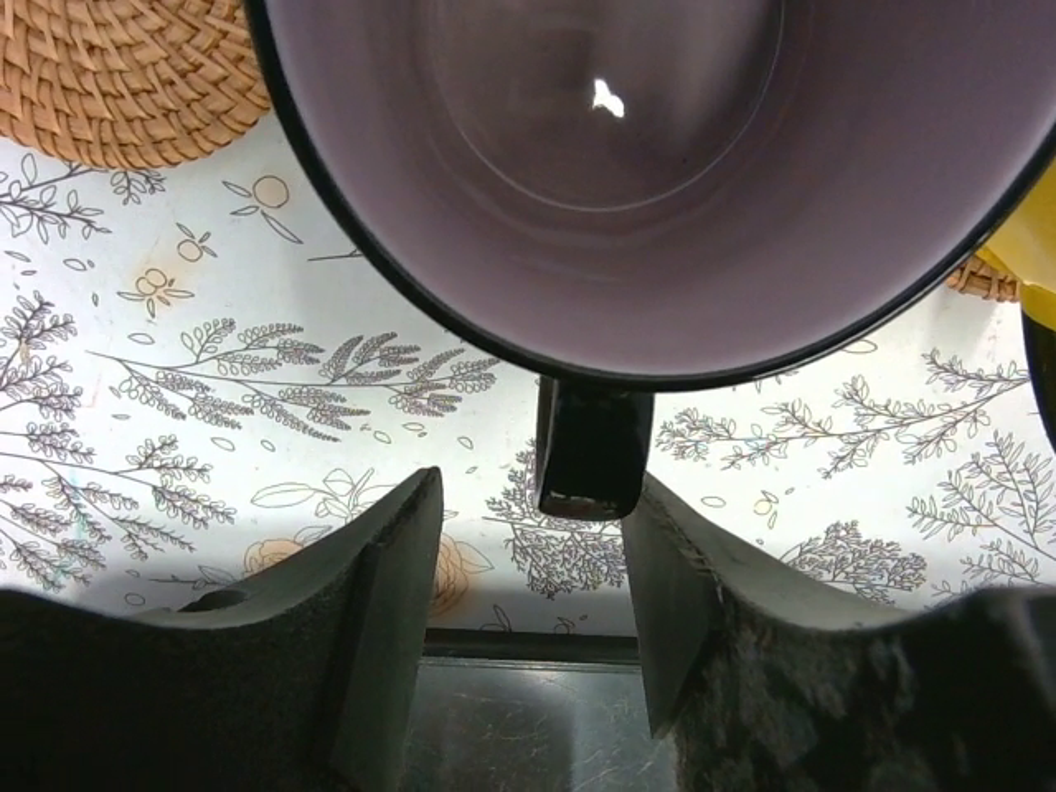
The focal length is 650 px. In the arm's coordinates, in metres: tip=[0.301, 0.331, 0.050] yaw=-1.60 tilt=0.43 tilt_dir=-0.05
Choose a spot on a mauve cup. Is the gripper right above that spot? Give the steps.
Mauve cup: pixel (644, 197)
Going straight down, the gripper lands at: (530, 404)
Error right in the picture ≈ 0.026 m
Error up in the picture ≈ 0.061 m
Picture right, in the arm's axes = (cos(yaw), sin(yaw)) = (cos(-1.60), sin(-1.60)) = (-0.029, -1.000)
Picture up, in the arm's axes = (-sin(yaw), cos(yaw)) = (1.000, -0.029)
Move = error right * picture right + error up * picture up = 0.026 * (-0.029, -1.000) + 0.061 * (1.000, -0.029) = (0.060, -0.028) m
Goal = tip + move = (0.301, 0.331) + (0.060, -0.028) = (0.361, 0.303) m
Distance to move = sqrt(0.060^2 + (-0.028)^2) = 0.066 m
Lined up (within 0.02 m)? 0.066 >= 0.02, so no
